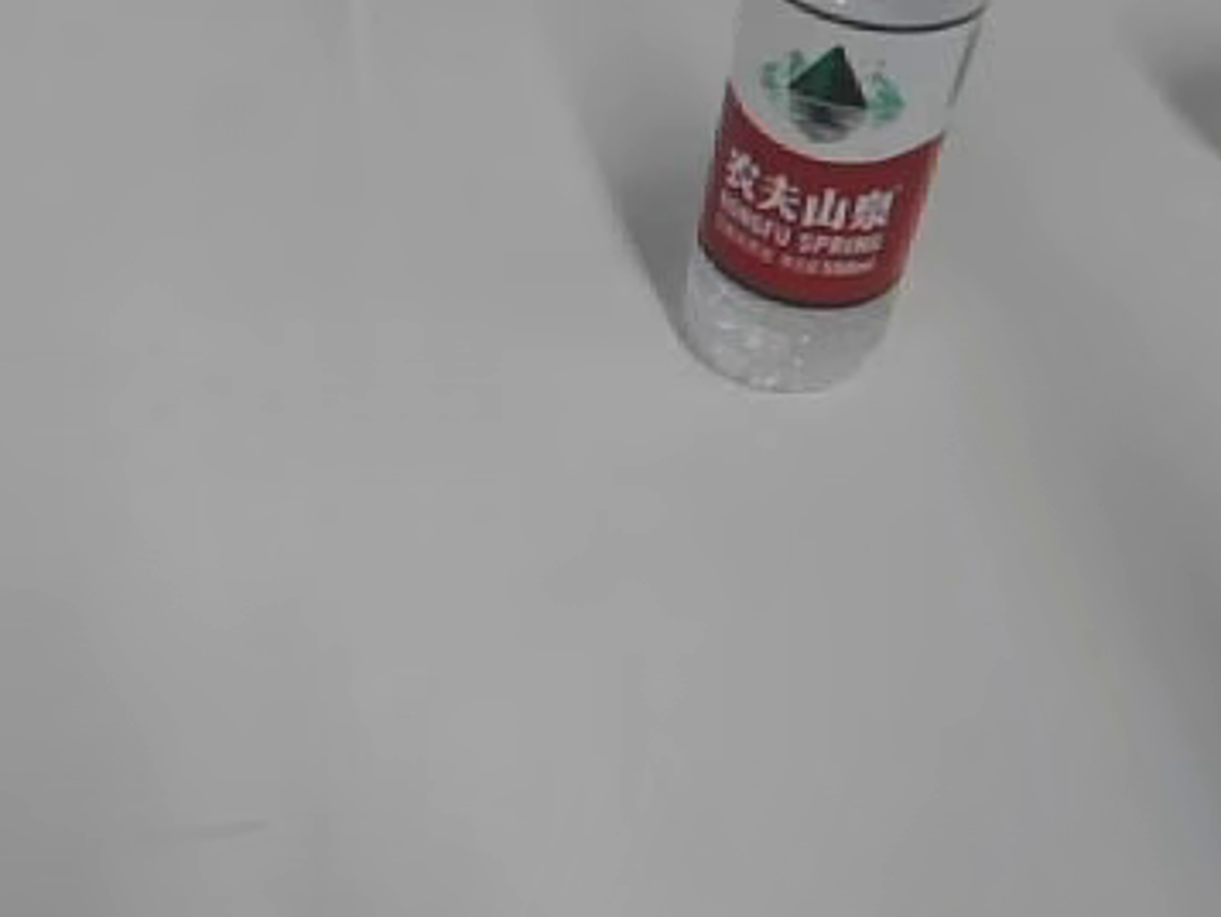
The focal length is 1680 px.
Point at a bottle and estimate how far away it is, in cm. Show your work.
Pixel: (829, 141)
Endpoints: (724, 104), (938, 147)
Size in the image = √((938 − 724)² + (147 − 104)²) = 218 px
Actual size ≈ 5.6 cm
Distance from the camera = focal length × actual size ÷ size in the image = 1680 × 5.6 ÷ 218 = 43.2 cm
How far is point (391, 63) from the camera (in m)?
0.569
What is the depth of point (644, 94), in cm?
56.8
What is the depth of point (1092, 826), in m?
0.386
